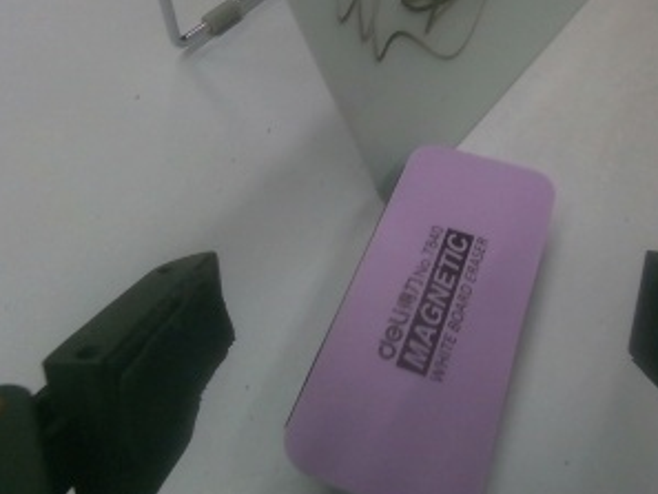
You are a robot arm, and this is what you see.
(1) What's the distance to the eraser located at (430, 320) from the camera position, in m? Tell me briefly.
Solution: The eraser located at (430, 320) has a depth from the camera of 0.133 m.
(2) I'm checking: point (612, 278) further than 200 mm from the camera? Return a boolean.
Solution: False
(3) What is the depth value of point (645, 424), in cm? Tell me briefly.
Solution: Relative to the camera, point (645, 424) sits at a depth of 13.7 cm.
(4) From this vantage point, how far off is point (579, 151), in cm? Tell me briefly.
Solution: Point (579, 151) sits 18.9 cm from the camera.
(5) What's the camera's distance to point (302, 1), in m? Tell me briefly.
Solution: Looking through the camera, point (302, 1) is about 0.130 m away.
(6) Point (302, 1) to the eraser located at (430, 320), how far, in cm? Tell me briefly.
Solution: The direct distance between point (302, 1) and the eraser located at (430, 320) works out to 9.4 cm.
